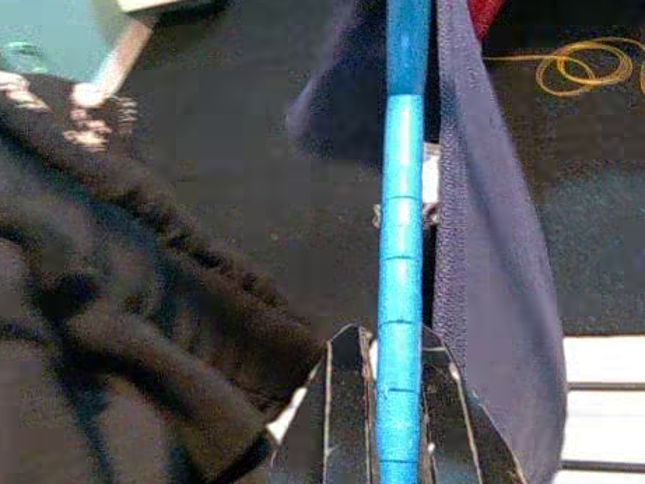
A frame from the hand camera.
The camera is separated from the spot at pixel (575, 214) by 1008 millimeters.
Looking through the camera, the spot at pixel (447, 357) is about 89 millimeters away.
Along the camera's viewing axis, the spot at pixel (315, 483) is 66 millimeters out.
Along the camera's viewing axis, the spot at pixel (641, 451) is 762 millimeters out.
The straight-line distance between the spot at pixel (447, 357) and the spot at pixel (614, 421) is 847 millimeters.
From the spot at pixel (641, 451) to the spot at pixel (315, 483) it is 868 millimeters.
